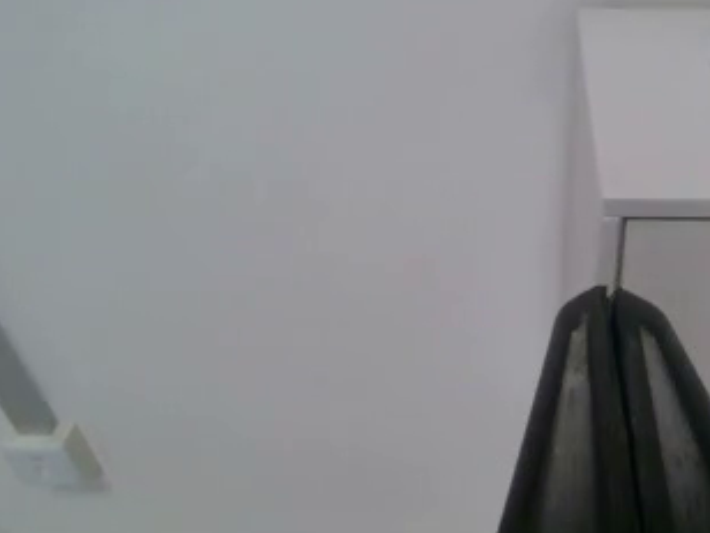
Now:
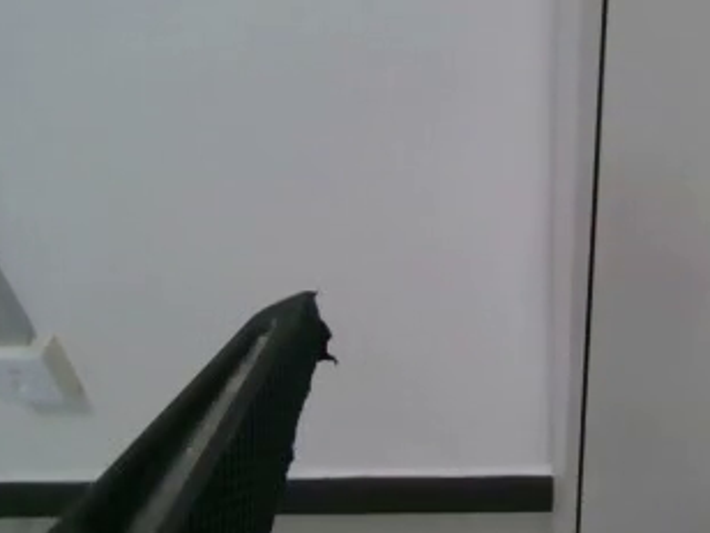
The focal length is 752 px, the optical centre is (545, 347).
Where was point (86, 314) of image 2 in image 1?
[106, 406]
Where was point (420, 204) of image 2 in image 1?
[435, 314]
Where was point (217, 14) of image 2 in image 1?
[242, 145]
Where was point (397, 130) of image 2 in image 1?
[414, 248]
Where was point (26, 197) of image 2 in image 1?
[52, 303]
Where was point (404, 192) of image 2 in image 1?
[419, 303]
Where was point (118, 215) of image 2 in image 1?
[141, 320]
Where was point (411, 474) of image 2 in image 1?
out of view
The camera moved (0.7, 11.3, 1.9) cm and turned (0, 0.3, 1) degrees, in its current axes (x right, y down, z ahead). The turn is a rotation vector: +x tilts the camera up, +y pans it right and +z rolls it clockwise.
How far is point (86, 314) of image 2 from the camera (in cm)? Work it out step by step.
In image 1: (106, 406)
Lens distortion: small
Without the rotation = (106, 406) rotated by (0, -0.3, -1) degrees = (102, 414)
Disparity in y = 414 − 314 = 100 px
Pixels from centre = 414 − 347 = 67 px
Depth = (focal length × move down − pixels from centre × move ahead) / disparity = (752 × 11.3 − 67 × 1.9) / 100 = (8497.6 − 127.3) / 100 = 8370.3 / 100 = 83.7 cm
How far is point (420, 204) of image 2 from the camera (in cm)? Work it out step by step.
In image 1: (435, 314)
Lens distortion: small
Without the rotation = (435, 314) rotated by (0, -0.3, -1) degrees = (430, 316)
Disparity in y = 316 − 204 = 112 px
Pixels from centre = 316 − 347 = -31 px
Depth = (focal length × move down − pixels from centre × move ahead) / disparity = (752 × 11.3 − (-31) × 1.9) / 112 = (8497.6 − (-58.9)) / 112 = 8556.5 / 112 = 76.4 cm
